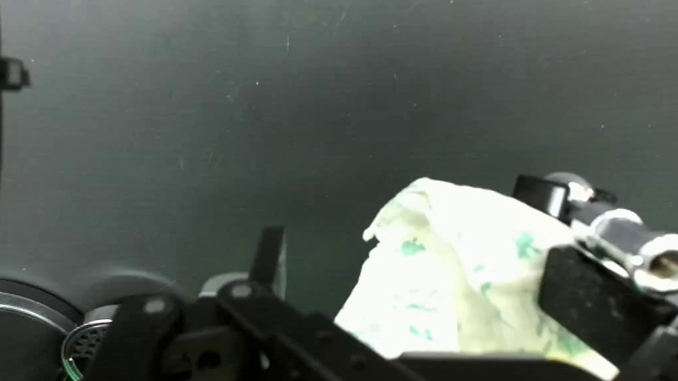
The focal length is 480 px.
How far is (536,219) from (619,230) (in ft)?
0.10

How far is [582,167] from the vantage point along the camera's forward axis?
0.32 meters

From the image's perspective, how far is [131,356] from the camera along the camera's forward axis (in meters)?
0.09

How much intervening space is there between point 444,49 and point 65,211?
26.4cm

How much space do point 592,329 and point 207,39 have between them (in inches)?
9.13

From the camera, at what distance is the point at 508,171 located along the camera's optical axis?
0.32 meters

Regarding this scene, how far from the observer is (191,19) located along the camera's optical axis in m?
0.26

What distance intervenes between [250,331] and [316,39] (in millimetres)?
207

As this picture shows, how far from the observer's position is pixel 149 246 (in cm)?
33.7

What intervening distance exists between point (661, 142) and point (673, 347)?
0.876 ft

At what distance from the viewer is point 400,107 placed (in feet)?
0.96

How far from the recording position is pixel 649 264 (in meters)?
0.12

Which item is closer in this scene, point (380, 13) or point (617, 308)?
point (617, 308)

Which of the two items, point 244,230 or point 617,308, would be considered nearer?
point 617,308

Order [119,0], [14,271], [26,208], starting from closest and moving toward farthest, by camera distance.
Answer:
[119,0] → [26,208] → [14,271]

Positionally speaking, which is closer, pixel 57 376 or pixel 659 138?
pixel 659 138

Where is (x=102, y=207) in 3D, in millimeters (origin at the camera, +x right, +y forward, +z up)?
(-158, 320, -11)

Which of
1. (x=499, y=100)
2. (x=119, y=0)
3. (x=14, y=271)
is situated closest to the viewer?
(x=119, y=0)

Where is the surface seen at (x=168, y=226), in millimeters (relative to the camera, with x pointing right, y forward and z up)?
(-117, 329, -24)

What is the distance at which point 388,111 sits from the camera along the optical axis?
29.4 cm

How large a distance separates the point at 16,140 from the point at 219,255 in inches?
5.75

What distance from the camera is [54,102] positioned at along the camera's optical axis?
0.931ft

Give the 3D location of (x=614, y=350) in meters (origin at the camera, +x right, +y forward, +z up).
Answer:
(0.051, 0.091, -0.030)
